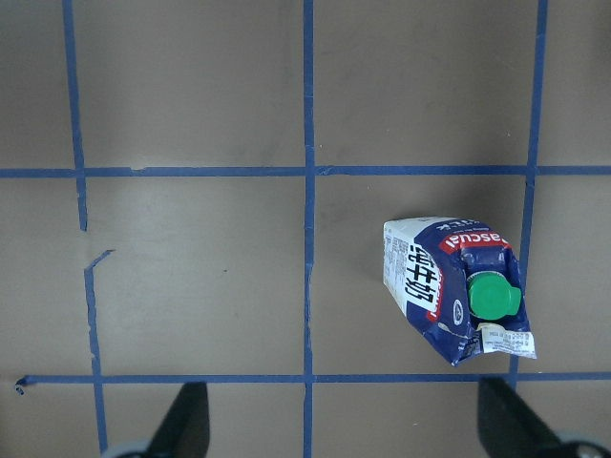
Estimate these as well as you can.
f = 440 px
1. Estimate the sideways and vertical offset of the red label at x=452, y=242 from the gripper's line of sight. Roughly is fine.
0.09 metres right / 0.03 metres up
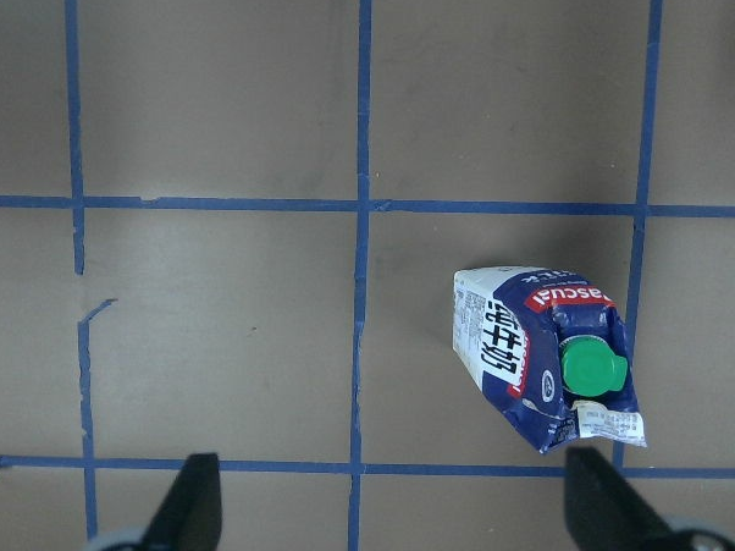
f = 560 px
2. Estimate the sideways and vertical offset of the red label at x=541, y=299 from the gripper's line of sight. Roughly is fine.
0.10 metres right / 0.02 metres up
